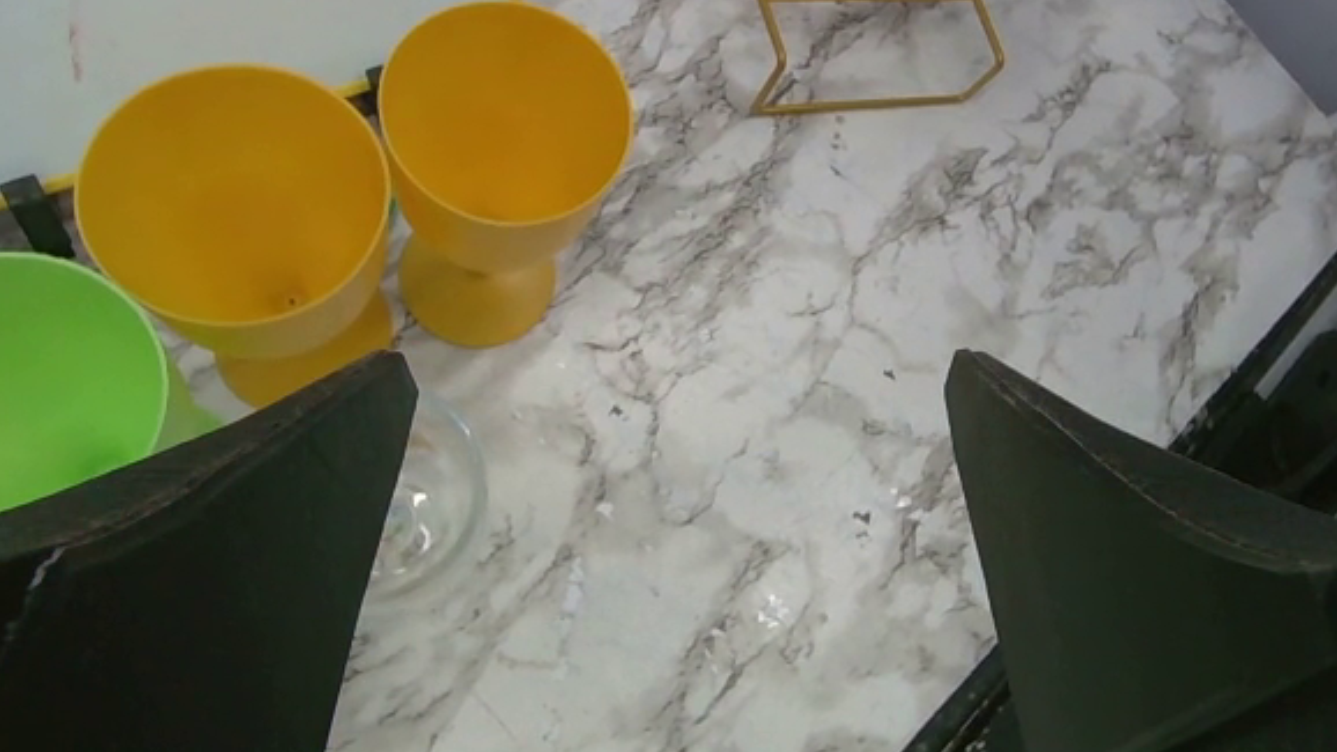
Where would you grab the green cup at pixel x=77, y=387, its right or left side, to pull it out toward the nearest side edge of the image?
left
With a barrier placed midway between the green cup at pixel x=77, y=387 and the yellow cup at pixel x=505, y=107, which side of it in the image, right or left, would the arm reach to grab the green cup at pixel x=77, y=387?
left
